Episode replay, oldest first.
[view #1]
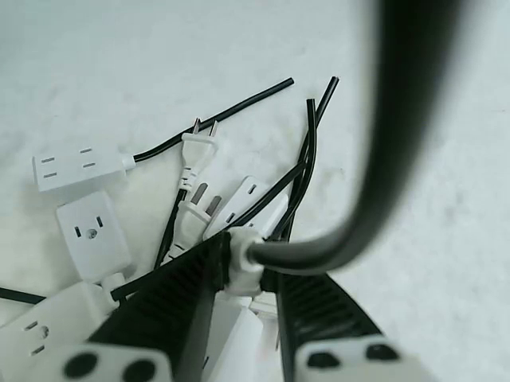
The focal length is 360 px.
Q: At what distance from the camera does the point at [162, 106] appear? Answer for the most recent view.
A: 27.2 centimetres
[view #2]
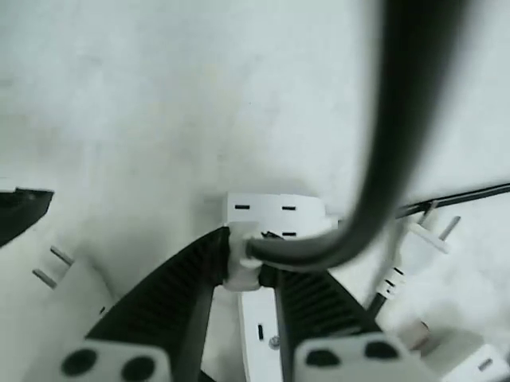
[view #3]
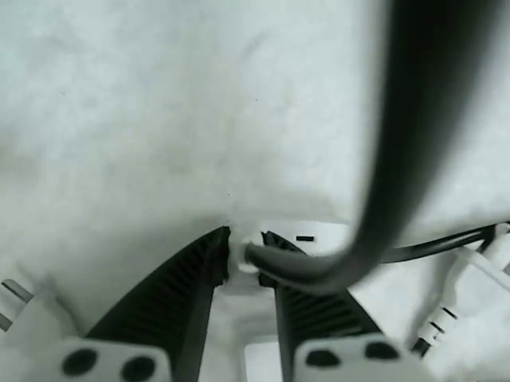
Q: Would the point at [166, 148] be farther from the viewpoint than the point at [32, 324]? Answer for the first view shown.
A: yes
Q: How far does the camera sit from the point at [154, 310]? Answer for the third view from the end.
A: 9.0 centimetres
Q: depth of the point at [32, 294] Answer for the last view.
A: 14.4 centimetres
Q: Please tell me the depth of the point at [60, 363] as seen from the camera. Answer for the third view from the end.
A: 7.0 centimetres
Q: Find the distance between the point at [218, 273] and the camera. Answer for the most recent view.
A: 12.0 centimetres
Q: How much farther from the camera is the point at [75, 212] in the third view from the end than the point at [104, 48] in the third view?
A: 4.6 centimetres
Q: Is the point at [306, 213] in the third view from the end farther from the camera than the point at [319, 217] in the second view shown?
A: yes
